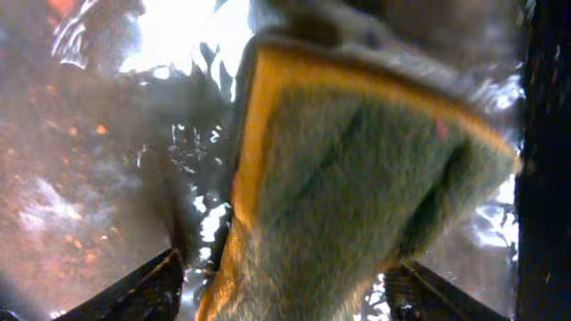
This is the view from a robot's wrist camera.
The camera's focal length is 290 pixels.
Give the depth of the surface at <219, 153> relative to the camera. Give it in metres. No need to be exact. 0.08 m
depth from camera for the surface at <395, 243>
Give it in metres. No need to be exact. 0.09 m
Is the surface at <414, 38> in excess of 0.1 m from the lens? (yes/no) No
